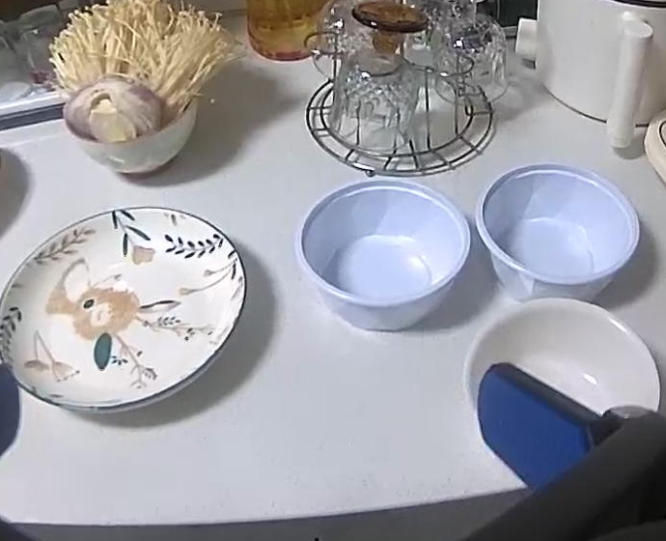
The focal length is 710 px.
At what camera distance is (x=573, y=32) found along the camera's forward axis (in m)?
0.584

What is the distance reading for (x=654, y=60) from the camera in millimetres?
558

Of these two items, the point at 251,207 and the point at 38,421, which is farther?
the point at 251,207

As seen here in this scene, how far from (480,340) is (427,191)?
140 mm

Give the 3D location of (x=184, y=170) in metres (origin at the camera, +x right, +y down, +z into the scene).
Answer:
(-0.132, -0.089, 0.624)

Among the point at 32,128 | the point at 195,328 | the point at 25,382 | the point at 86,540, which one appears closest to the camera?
the point at 86,540

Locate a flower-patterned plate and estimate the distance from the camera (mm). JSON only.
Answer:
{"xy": [121, 307], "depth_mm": 509}

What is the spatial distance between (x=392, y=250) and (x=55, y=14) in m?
0.445

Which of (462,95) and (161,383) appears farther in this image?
(462,95)

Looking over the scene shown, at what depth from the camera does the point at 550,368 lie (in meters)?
0.454

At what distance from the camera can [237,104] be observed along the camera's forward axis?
0.683 metres

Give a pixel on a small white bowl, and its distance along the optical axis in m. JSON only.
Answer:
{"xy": [563, 355], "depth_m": 0.450}

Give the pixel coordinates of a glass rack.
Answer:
(399, 124)

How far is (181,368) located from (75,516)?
12.3cm

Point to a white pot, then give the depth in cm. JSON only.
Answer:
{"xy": [625, 27], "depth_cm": 50.2}

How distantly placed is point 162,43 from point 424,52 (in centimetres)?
22.7

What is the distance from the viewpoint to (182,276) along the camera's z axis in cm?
52.6

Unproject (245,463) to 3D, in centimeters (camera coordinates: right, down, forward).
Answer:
(-5.2, 12.0, 43.1)

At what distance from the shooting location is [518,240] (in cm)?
54.0

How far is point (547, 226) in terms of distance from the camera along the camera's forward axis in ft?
1.795

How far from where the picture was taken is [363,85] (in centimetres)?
54.4
